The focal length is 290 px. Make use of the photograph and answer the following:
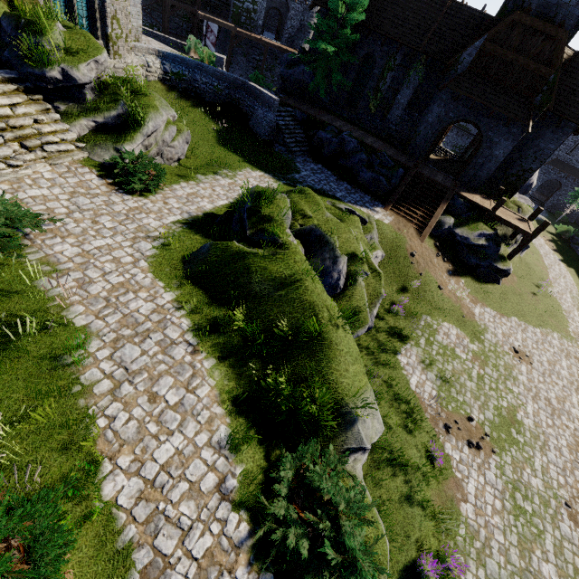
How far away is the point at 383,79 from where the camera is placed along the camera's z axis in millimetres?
23453

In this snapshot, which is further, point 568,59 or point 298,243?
point 568,59

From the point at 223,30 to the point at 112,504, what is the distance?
4465 centimetres

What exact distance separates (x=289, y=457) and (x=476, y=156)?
2364 centimetres

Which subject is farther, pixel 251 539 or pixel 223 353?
pixel 223 353

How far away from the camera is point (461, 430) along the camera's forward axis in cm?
1148

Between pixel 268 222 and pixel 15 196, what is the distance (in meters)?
7.15

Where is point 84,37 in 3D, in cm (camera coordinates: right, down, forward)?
(-775, -953, 1095)

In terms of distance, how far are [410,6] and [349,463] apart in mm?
29811

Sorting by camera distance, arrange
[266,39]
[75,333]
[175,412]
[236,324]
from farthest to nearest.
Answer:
[266,39] → [236,324] → [75,333] → [175,412]

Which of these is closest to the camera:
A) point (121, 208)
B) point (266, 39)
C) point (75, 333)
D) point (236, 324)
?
point (75, 333)

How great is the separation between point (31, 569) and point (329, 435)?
5.19m

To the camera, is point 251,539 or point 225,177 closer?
point 251,539

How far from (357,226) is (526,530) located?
531 inches

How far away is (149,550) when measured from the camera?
4680 mm

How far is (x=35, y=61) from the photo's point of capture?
9867 mm

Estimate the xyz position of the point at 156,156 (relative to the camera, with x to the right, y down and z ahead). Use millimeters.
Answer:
(-5726, -5687, 12422)

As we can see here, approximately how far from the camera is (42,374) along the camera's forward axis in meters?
5.56

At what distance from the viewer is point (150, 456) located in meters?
5.34

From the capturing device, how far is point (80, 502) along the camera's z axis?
15.2ft

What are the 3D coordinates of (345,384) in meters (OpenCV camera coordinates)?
(1.37, 2.34, 7.11)

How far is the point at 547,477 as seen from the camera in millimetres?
11281

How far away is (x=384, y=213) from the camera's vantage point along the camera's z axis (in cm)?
1894
